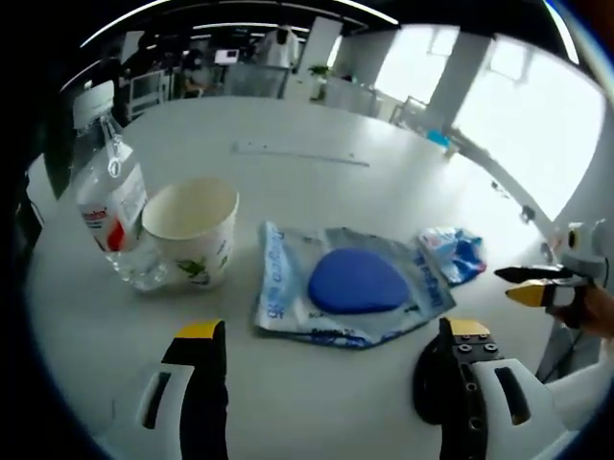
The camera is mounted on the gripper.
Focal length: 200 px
Of the surface at (314, 215) and the surface at (450, 196), which lies nearer to the camera?
surface at (314, 215)
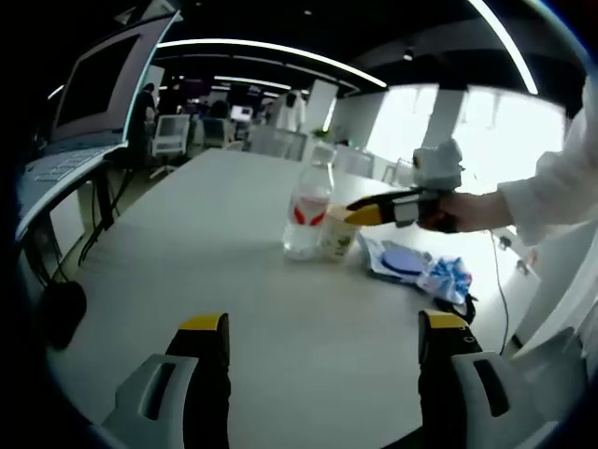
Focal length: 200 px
Of the surface at (391, 124) and the surface at (375, 234), which lies nearer to the camera?
surface at (375, 234)
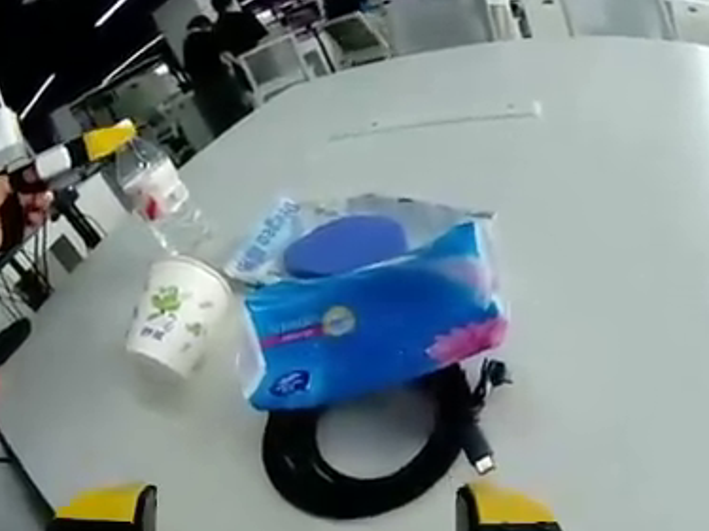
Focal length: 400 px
Of the surface at (201, 2) and the surface at (293, 144), which lies nearer to the camera?
surface at (293, 144)
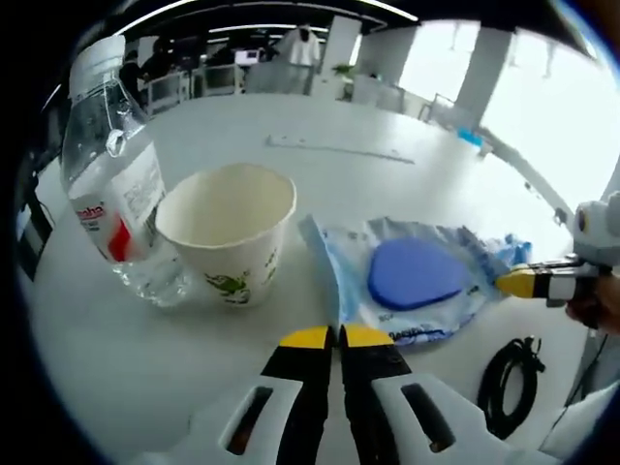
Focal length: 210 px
Of the surface at (158, 201) and the surface at (231, 366), which lies nearer to the camera?
surface at (158, 201)
